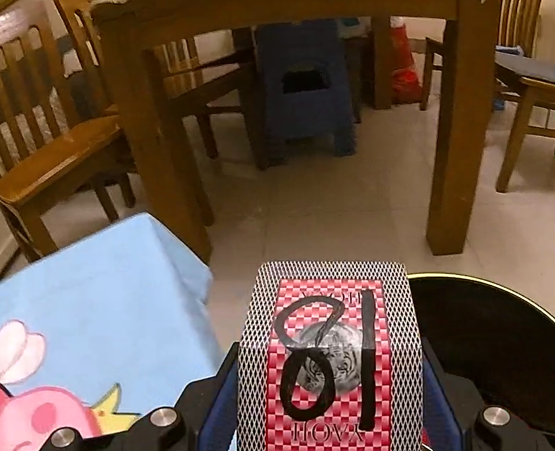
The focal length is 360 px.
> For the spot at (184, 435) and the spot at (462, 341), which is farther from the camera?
the spot at (462, 341)
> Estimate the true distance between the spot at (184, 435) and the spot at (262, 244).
99.3cm
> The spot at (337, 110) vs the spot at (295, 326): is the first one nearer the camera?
no
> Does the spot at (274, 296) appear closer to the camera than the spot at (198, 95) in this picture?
yes
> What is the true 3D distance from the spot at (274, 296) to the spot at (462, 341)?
26.3cm
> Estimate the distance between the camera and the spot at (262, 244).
106.4cm
